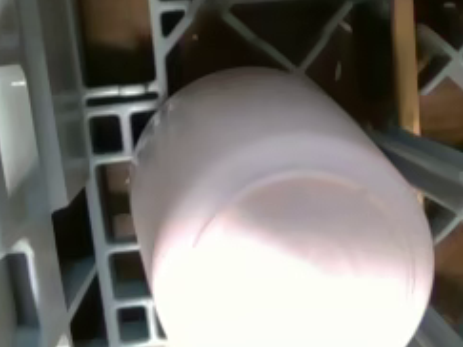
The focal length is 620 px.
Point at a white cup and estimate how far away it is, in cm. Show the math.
Location: (281, 224)
Opposite edges: (148, 271), (416, 196)
Apparent size = √((416 - 148)² + (271 - 196)²) = 278 px
Physical size ≈ 5.4 cm
Depth = focal length · physical size / apparent size = 620 · 5.4 / 278 = 12.0 cm
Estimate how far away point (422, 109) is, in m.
0.227
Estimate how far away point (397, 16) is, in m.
0.197
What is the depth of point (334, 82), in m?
0.222
